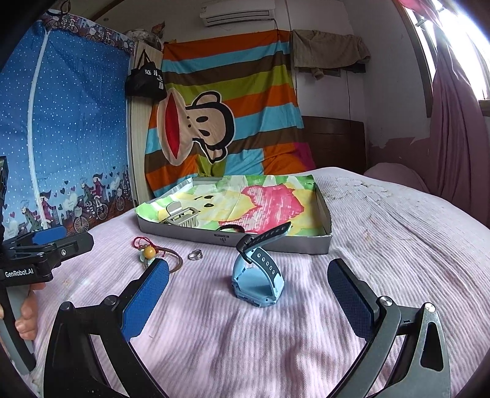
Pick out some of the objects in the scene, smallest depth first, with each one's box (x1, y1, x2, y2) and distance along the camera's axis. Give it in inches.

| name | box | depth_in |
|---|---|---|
| light blue wristwatch | [232, 222, 291, 307] | 7.7 |
| shallow gray box | [138, 177, 332, 255] | 9.8 |
| silver ring | [187, 249, 203, 261] | 10.1 |
| black hair tie | [216, 224, 245, 233] | 12.9 |
| black tote bag | [125, 50, 167, 102] | 36.9 |

